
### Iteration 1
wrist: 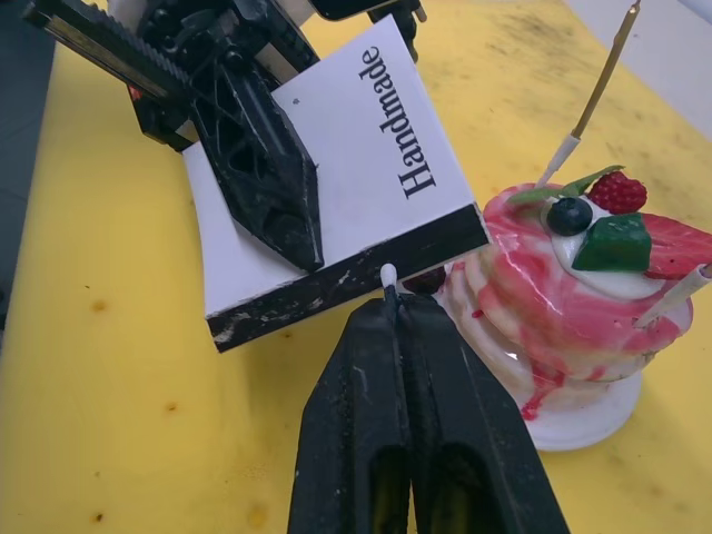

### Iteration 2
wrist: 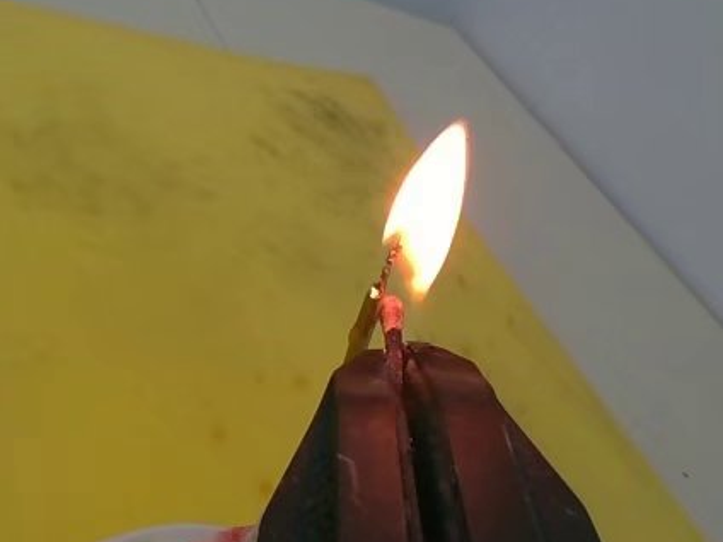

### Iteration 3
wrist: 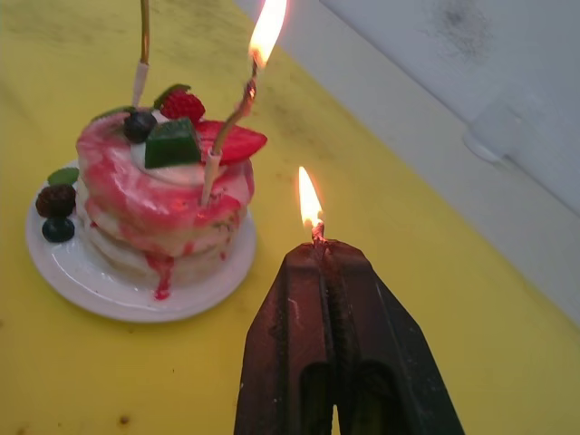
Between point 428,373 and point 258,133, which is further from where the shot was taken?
point 258,133
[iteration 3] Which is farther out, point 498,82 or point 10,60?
point 498,82
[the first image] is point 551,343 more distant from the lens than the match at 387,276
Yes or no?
yes
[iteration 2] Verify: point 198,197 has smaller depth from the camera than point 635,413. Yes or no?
yes
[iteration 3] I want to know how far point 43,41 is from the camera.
28.9 cm
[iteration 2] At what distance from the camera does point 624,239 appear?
62.4 cm
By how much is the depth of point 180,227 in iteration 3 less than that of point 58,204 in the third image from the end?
6.6 cm
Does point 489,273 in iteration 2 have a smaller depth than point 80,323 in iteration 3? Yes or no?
no
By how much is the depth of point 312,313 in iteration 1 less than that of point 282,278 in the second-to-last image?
19.5 cm
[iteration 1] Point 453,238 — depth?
11.1 cm
